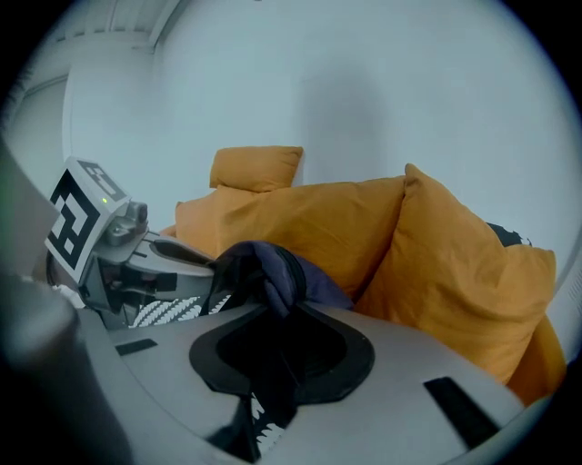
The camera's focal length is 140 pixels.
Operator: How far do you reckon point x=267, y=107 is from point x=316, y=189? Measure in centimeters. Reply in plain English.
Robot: A straight line from point x=267, y=107 to point x=316, y=189 would be 36.2 cm long.
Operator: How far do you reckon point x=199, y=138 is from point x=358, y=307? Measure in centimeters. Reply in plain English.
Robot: A straight line from point x=199, y=138 to point x=358, y=307 would be 96.7 cm long.
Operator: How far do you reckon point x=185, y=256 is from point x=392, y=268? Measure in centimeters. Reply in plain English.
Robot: A straight line from point x=185, y=256 to point x=392, y=268 would be 28.3 cm long.
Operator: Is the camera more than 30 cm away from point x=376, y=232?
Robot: No.
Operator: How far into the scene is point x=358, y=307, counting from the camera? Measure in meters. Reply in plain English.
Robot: In this image, the depth of point x=358, y=307 is roughly 0.224 m.
